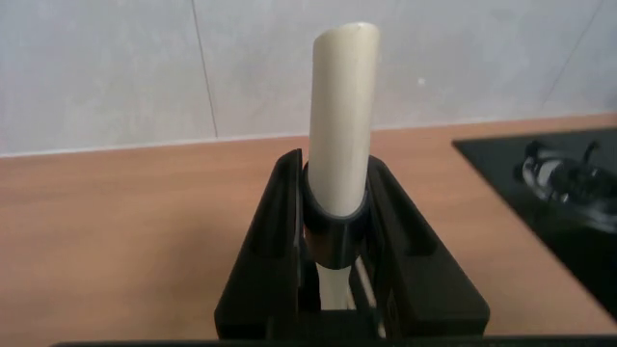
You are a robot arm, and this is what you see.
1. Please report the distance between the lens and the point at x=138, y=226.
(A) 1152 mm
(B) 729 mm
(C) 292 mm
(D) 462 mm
D
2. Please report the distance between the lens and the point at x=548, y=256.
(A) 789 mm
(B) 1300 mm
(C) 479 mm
C
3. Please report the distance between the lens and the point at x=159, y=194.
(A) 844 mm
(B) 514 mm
B
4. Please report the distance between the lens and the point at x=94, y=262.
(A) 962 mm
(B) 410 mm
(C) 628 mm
B
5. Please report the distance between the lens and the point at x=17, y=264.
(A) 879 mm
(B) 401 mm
B
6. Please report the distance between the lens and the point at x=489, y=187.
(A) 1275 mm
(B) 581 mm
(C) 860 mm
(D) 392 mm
B
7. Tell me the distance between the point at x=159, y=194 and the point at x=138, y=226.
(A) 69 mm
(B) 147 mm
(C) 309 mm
A
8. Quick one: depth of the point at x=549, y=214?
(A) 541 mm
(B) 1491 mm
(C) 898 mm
A
